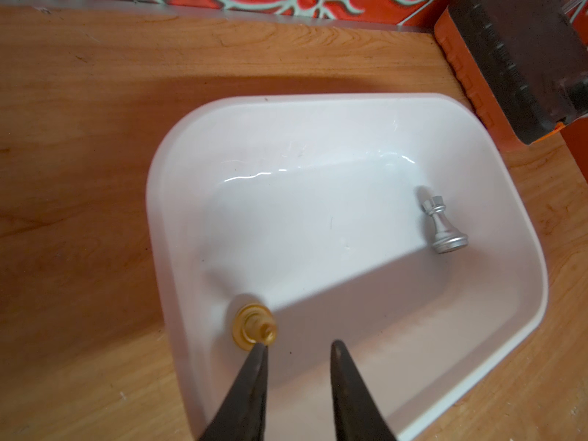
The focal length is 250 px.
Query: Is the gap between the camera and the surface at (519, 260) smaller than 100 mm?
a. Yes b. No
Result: b
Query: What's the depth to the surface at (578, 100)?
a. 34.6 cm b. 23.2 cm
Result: a
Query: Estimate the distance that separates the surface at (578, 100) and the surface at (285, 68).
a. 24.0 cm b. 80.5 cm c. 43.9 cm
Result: c
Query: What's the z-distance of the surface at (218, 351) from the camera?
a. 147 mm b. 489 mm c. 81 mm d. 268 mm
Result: a
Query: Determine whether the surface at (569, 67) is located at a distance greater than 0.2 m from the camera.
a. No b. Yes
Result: b
